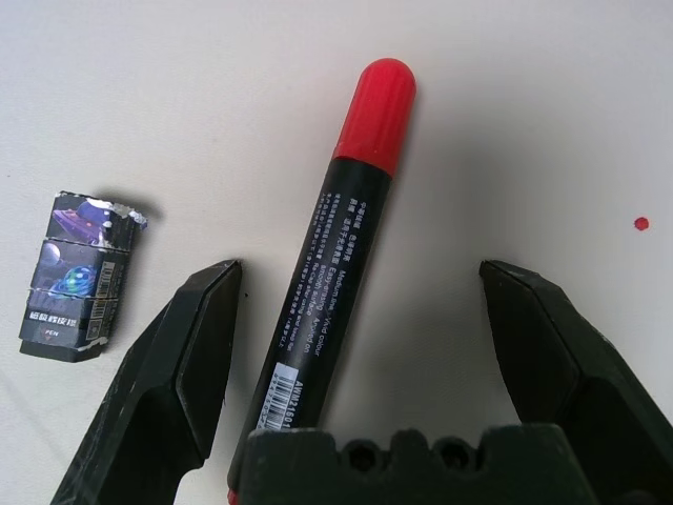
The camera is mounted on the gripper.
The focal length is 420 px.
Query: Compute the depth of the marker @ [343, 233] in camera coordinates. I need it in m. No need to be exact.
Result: roughly 0.11 m
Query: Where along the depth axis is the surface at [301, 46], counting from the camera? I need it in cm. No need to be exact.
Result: roughly 13 cm
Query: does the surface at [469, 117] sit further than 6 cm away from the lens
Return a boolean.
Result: true
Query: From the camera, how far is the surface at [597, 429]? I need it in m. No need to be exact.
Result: roughly 0.08 m
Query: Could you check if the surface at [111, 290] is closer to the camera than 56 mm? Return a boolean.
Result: false
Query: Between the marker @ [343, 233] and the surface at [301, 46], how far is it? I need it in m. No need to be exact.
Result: roughly 0.06 m
